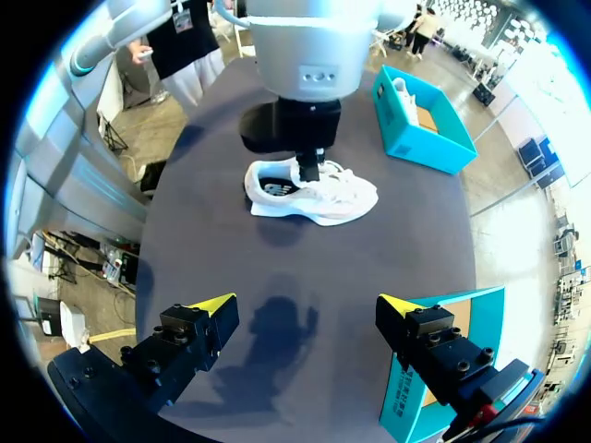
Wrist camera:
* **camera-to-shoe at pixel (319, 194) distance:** 34.7 centimetres
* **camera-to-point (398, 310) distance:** 8.8 centimetres
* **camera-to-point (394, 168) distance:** 50.9 centimetres
